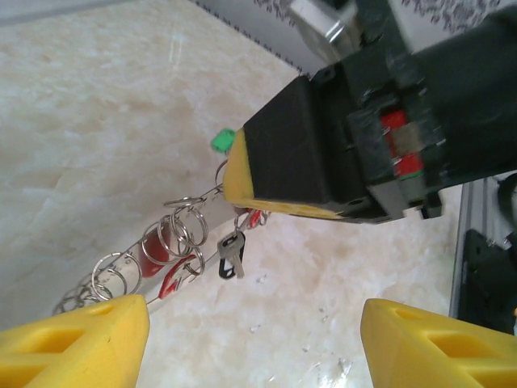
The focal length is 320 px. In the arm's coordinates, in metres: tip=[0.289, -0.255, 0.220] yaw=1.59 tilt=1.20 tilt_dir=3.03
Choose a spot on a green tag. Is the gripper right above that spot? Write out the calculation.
Green tag: at (221, 143)
Spot straight below the gripper: below the image
Gap right in the image ≈ 0.016 m
Gap up in the image ≈ 0.303 m
Image right, in the arm's axes = (cos(yaw), sin(yaw)) = (cos(1.59), sin(1.59)) = (-0.019, 1.000)
Image up, in the arm's axes = (-sin(yaw), cos(yaw)) = (-1.000, -0.019)
Move = gap right · image right + gap up · image up = 0.016 · (-0.019, 1.000) + 0.303 · (-1.000, -0.019) = (-0.303, 0.010) m
Target = tip + move = (0.289, -0.255) + (-0.303, 0.010) = (-0.014, -0.245) m
Distance to move = √((-0.303)² + 0.010²) = 0.303 m
Lined up (within 0.02 m)? 0.303 ≥ 0.02, so no
